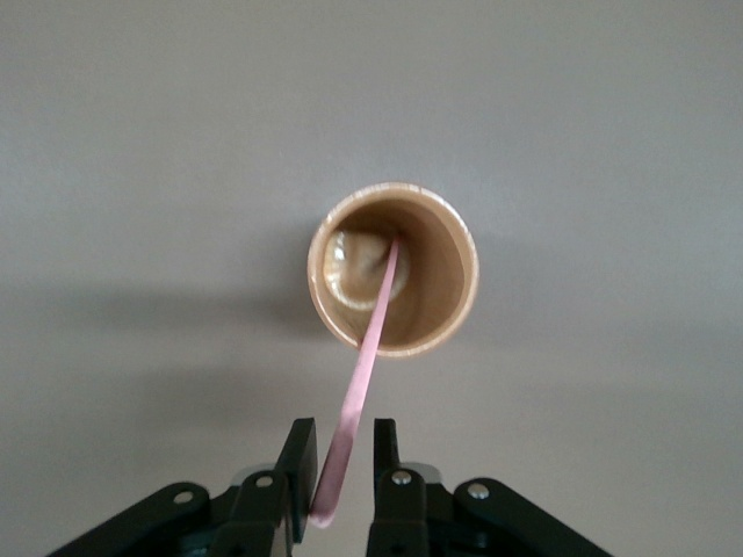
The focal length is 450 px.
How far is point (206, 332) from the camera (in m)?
0.32
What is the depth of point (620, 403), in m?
0.36
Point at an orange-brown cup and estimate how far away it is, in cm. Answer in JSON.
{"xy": [437, 275], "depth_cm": 25.6}
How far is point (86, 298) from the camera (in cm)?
30.9
